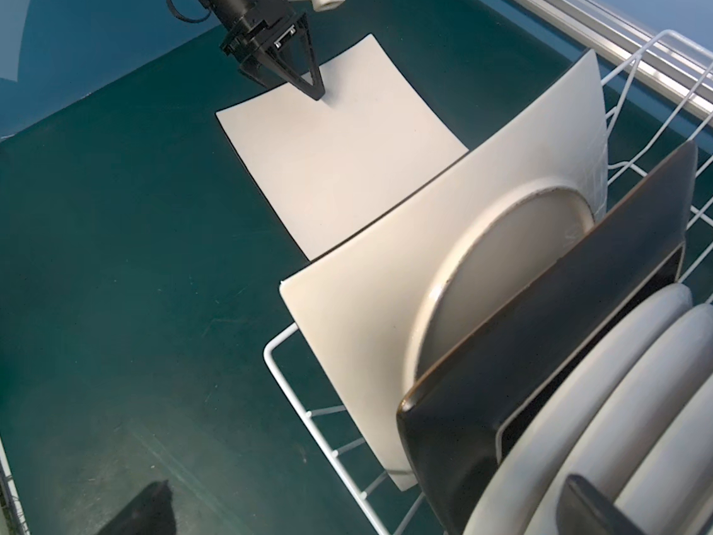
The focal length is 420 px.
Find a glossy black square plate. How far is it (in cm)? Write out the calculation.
Location: (533, 356)
Opposite edges: (421, 486), (693, 148)
Apparent size = sqrt((693 - 421)^2 + (486 - 148)^2) = 434 px
Real size: about 20.3 cm
Depth = focal length * real size / apparent size = 420 * 20.3 / 434 = 19.6 cm
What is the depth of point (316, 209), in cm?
45.1
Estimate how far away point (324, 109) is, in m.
0.504
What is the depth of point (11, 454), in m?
0.364
